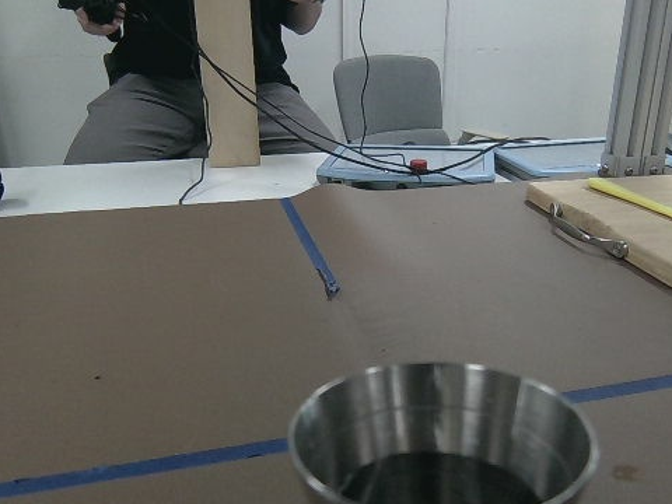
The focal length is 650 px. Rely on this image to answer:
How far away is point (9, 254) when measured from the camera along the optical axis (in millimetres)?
534

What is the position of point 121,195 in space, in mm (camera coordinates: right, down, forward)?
(-346, -91, 1083)

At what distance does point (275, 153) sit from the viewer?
1444 mm

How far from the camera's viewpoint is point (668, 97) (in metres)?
0.69

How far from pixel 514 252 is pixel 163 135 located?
1101 millimetres

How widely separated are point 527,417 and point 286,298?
0.27 meters

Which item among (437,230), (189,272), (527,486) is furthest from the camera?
(437,230)

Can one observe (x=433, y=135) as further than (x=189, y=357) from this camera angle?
Yes

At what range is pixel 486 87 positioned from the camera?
2692 mm

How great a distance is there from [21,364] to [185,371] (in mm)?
93

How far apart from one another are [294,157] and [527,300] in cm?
94.4

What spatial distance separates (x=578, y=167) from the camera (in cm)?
109.7

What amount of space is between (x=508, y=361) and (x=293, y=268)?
19.4 centimetres

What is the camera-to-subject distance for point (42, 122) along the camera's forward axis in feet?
7.65

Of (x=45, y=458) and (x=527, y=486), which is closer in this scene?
(x=527, y=486)

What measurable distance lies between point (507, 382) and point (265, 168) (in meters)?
1.08

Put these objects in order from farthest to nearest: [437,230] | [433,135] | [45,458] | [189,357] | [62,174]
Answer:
[433,135]
[62,174]
[437,230]
[189,357]
[45,458]

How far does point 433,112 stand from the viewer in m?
2.29

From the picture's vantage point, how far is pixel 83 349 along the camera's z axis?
0.38 meters

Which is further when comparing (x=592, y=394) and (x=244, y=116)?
(x=244, y=116)

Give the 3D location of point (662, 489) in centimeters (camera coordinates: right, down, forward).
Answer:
(13.5, 9.8, 25.7)

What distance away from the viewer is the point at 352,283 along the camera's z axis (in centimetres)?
46.6

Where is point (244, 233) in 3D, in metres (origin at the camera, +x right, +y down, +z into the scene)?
(-0.079, -0.016, 0.572)
